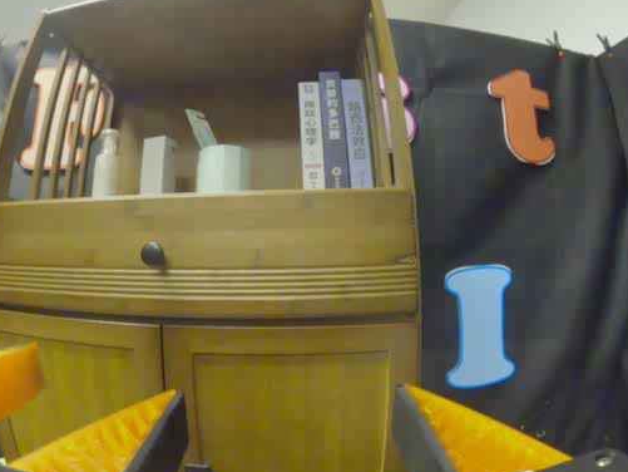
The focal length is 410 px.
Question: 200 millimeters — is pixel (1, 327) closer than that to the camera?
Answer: No.

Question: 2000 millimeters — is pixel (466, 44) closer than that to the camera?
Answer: Yes.

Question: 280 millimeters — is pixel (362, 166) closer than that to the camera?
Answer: No.

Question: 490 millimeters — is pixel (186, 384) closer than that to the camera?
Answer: Yes.

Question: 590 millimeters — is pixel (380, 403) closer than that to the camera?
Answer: Yes.

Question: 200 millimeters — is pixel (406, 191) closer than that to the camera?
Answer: No.

